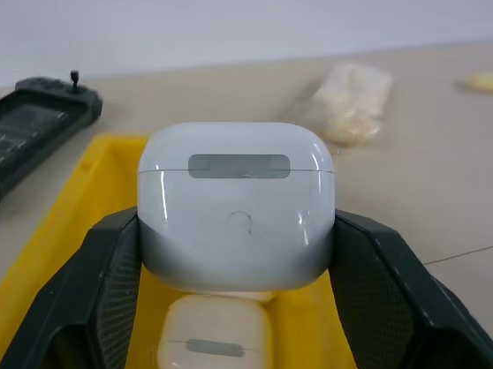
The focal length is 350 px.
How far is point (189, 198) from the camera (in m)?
0.087
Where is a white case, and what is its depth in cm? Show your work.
Location: (215, 342)
Edge pixels: (159, 339), (270, 350)
Apparent size = √((270 - 159)² + (350 - 339)²) = 112 px
Physical size ≈ 5.1 cm
Depth = focal length × physical size / apparent size = 350 × 5.1 / 112 = 15.9 cm
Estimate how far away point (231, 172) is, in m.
0.088
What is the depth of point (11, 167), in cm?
29.8
